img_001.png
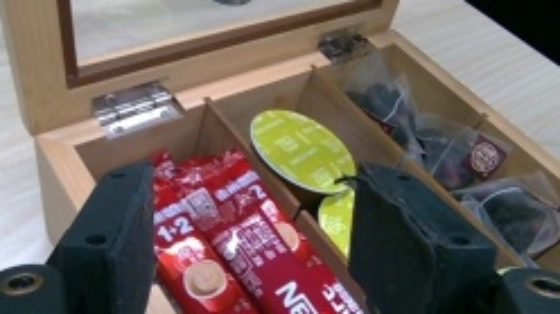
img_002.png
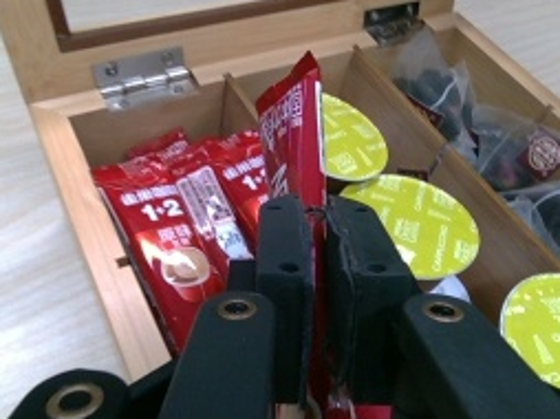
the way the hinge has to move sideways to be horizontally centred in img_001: right.
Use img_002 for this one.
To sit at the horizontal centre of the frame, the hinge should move right.
